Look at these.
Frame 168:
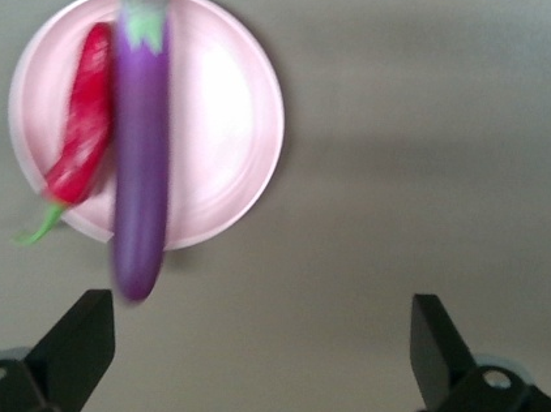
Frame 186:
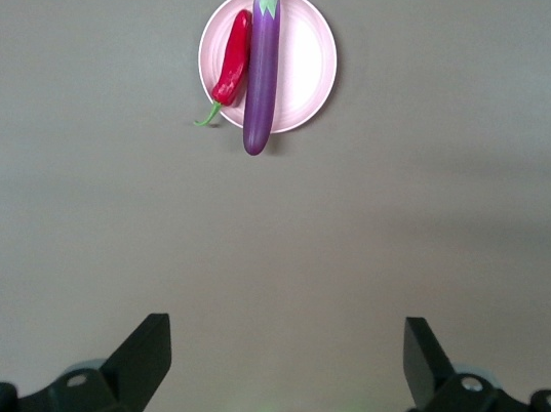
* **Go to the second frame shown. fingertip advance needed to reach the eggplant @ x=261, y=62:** 14.9 inches.
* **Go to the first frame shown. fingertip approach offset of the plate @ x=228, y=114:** 9.2 inches.
